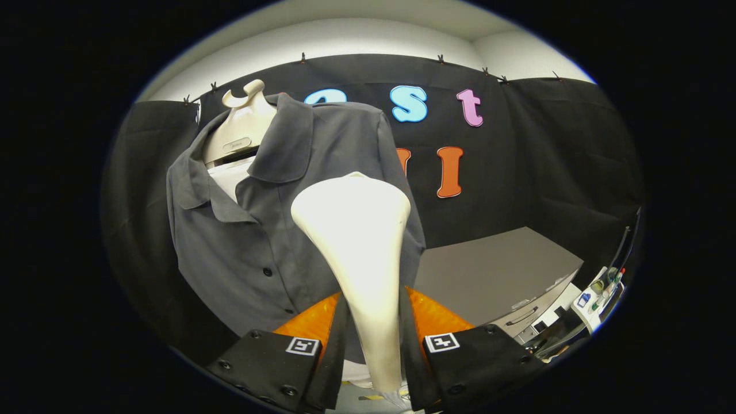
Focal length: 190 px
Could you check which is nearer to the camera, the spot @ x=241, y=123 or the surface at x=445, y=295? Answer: The spot @ x=241, y=123
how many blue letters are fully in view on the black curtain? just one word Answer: one
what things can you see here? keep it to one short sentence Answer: there's a dark grey button-up shirt, a smooth cream-coloured object, colourful letters on a black curtain and a grey box-like unit.
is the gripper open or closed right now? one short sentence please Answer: it's closed around a cream-coloured object.
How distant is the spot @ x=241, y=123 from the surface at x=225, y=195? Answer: Approximately 134 mm
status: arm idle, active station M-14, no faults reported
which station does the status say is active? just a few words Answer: station M-14
